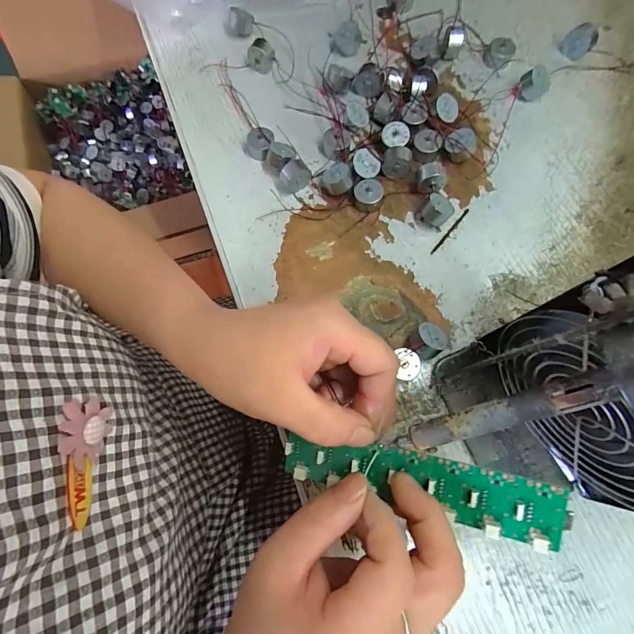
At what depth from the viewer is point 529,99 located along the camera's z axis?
0.335m

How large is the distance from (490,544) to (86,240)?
1.128 feet

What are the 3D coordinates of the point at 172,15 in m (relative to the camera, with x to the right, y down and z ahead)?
(-0.147, -0.305, 0.366)

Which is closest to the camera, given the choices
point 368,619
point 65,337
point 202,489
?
point 368,619

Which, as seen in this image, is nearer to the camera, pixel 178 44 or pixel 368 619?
pixel 368 619

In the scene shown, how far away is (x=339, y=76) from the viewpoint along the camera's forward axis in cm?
33.0

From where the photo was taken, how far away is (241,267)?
0.289 meters

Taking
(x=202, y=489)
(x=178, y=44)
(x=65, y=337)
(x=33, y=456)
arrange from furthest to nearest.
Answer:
(x=178, y=44)
(x=202, y=489)
(x=65, y=337)
(x=33, y=456)

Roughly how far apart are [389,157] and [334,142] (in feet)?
0.159

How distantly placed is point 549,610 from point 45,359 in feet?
1.086

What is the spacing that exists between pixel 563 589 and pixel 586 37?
0.445m

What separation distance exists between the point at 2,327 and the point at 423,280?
0.268m

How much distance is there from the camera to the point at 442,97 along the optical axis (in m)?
0.313

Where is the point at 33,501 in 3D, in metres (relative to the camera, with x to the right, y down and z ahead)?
(-0.130, 0.085, 0.158)

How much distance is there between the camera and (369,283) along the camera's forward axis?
11.34 inches

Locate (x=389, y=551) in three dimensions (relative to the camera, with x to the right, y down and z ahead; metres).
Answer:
(0.030, 0.098, 0.149)

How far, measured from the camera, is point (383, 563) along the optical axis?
0.478 feet

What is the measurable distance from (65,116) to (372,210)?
26.69 inches

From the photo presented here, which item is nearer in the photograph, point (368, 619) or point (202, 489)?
point (368, 619)

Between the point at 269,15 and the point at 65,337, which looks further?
the point at 269,15

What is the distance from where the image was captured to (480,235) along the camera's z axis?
0.980 feet

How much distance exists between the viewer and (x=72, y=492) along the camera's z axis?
17.3cm

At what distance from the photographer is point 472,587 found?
0.224 metres
